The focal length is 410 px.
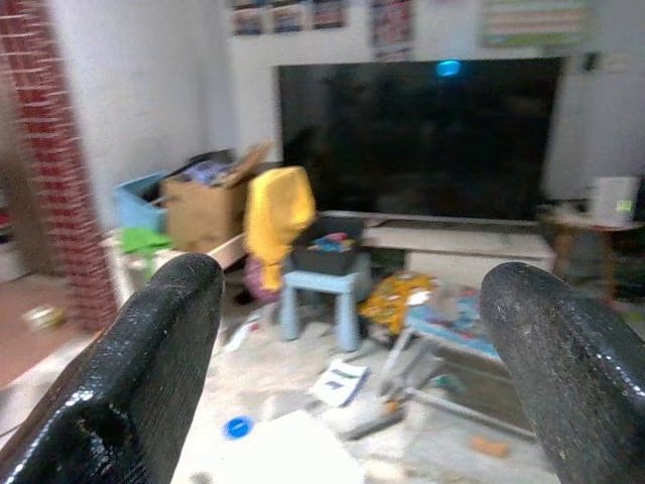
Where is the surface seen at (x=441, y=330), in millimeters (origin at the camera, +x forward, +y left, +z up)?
(1040, -299, -225)

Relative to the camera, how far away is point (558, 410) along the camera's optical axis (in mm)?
73

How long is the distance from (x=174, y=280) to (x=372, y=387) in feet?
4.369

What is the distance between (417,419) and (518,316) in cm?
123.5

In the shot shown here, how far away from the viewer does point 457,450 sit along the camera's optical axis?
1089 millimetres

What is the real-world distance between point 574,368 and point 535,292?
0.67 inches

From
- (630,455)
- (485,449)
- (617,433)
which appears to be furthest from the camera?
(485,449)

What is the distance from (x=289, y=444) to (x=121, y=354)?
1.205 m

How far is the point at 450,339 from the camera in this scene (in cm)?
99.0

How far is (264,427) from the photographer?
1.188 metres

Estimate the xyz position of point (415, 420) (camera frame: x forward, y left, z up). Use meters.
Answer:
(1.183, -0.265, -0.519)

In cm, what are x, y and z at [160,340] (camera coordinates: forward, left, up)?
(6.6, 2.6, -1.6)

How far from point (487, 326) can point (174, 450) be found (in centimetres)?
7.2

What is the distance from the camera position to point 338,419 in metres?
1.200

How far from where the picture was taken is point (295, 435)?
115.8 centimetres

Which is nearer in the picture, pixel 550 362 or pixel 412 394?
pixel 550 362

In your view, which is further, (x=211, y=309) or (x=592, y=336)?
(x=211, y=309)

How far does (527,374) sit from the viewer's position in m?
0.081

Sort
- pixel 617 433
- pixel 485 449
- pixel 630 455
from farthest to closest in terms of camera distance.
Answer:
1. pixel 485 449
2. pixel 630 455
3. pixel 617 433

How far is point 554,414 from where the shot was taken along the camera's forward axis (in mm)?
74

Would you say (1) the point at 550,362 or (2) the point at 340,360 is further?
(2) the point at 340,360

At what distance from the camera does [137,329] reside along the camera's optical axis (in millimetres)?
65

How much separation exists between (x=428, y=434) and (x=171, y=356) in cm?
123.3
